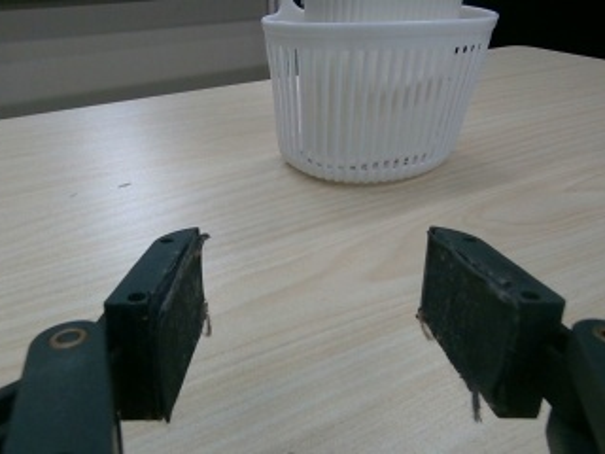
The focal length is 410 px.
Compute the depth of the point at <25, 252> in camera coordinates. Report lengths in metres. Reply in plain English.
About 0.214 m.
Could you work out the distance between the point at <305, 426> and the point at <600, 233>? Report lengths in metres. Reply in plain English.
About 0.208 m.
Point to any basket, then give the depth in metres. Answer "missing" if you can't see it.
<377, 93>, 0.237 m
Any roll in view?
no
